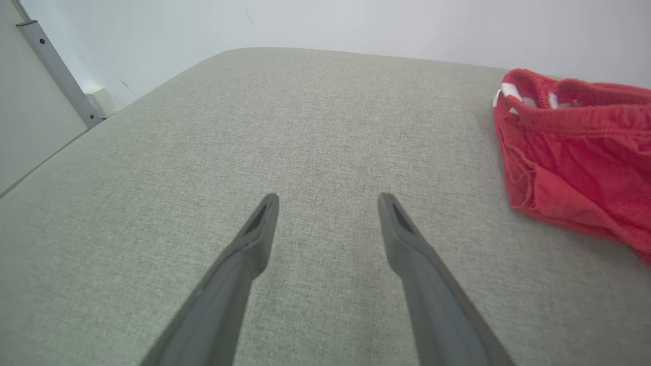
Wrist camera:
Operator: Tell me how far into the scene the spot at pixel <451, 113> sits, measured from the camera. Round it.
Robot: 0.24 metres
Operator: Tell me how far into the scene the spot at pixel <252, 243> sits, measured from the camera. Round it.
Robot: 0.08 metres
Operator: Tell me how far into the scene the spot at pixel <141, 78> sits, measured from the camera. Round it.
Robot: 0.69 metres
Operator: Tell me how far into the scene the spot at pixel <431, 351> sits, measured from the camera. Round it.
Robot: 0.06 metres
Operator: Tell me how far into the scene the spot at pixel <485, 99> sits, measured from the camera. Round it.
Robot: 0.26 metres
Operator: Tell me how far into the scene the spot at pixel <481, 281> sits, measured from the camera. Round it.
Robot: 0.14 metres
